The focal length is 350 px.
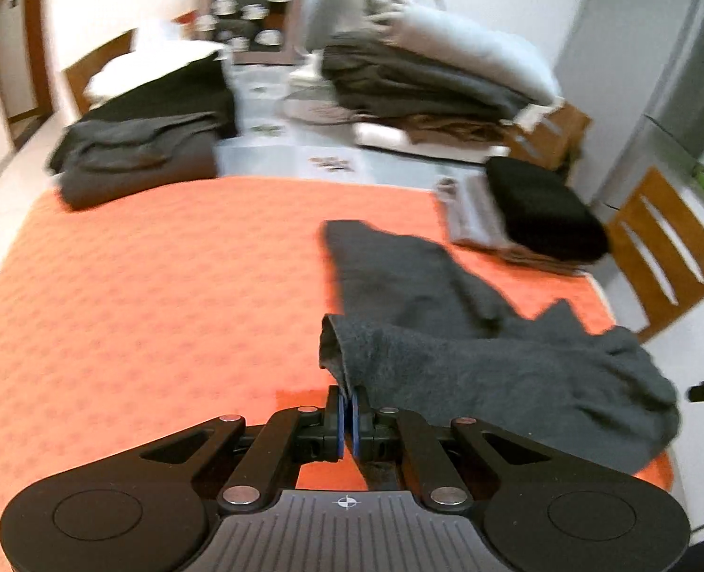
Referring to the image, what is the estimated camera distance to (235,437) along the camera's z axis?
0.271 feet

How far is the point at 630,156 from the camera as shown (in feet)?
2.847

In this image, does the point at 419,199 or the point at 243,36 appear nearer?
the point at 419,199

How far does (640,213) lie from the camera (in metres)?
0.792

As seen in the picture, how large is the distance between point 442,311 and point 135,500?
272mm

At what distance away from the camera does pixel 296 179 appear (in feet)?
1.443

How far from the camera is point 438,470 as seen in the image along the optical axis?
0.066 metres

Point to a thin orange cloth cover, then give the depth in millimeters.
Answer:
(163, 287), 299 millimeters

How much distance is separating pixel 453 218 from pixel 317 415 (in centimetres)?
36.5

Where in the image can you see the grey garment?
[493,358]

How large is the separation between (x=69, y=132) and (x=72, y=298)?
223 mm

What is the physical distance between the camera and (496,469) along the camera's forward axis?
0.211 ft

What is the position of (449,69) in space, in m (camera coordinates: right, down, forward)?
(0.136, -0.304, 0.413)

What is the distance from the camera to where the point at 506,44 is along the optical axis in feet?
1.275

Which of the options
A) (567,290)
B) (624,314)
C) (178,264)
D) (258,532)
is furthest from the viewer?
(624,314)

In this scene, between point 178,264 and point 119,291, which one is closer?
point 119,291

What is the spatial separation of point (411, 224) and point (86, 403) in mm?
390

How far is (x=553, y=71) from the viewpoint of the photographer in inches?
43.03

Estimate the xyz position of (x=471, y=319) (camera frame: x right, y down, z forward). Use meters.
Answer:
(0.106, 0.028, 0.300)
